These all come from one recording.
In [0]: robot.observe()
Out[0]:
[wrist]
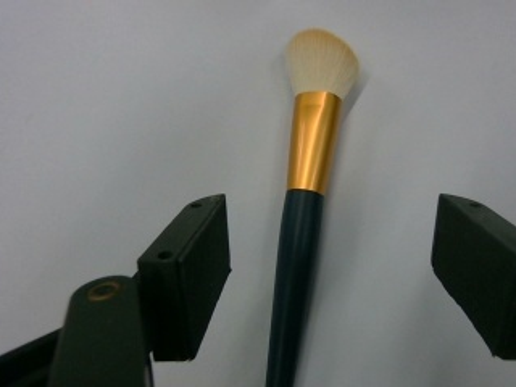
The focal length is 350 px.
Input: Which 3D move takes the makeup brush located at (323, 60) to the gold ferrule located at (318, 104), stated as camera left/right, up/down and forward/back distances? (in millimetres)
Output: left 2, down 21 and back 3
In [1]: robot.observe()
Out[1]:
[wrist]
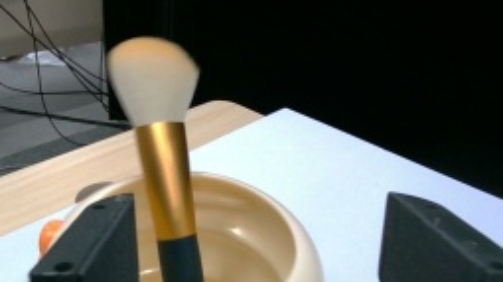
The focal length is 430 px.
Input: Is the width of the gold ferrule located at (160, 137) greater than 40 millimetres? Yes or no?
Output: no
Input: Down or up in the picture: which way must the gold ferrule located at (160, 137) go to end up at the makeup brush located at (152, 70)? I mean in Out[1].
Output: up
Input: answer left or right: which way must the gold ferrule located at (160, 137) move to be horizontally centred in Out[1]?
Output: right
